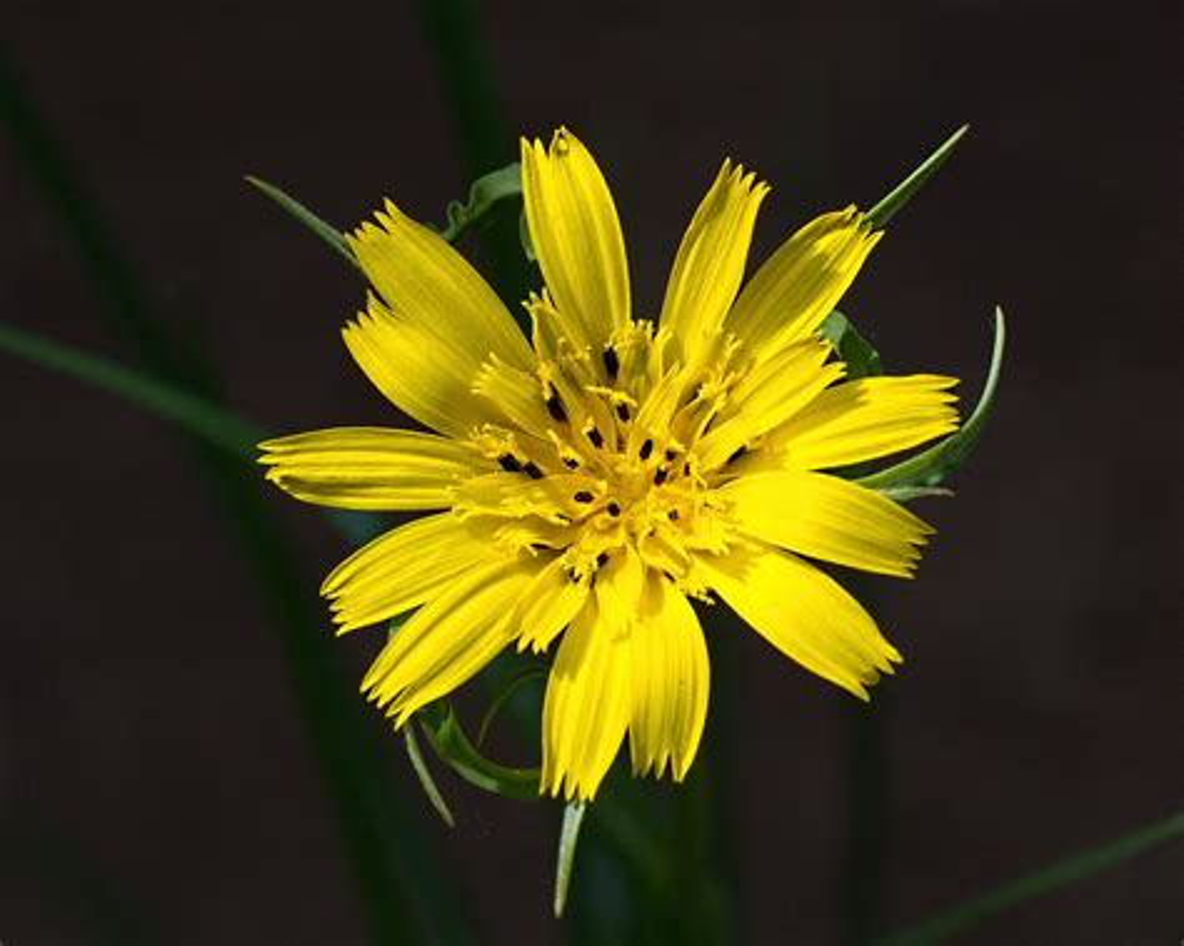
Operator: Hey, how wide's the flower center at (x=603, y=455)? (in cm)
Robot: 1.7cm.
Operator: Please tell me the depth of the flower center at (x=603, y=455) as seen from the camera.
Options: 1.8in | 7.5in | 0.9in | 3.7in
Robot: 7.5in
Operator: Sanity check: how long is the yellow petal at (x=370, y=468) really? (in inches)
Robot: 0.6in.
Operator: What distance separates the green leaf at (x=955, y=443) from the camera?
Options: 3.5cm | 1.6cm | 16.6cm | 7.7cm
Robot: 16.6cm
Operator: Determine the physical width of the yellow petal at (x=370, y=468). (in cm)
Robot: 0.5cm.
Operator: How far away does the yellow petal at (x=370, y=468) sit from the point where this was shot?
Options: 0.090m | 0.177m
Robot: 0.177m
